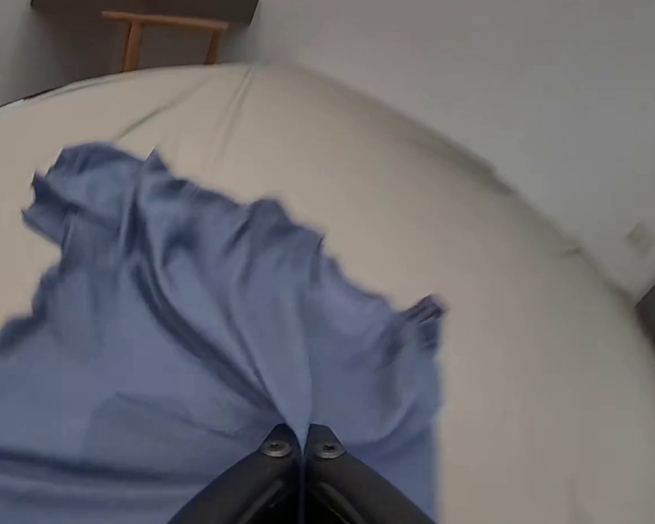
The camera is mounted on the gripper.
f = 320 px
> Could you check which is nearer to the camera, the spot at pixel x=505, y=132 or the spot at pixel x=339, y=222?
spot at pixel x=339, y=222
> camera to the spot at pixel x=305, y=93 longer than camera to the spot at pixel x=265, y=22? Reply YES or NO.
NO
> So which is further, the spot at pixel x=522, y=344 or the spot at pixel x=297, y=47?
spot at pixel x=297, y=47
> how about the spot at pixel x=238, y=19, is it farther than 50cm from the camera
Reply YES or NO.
YES
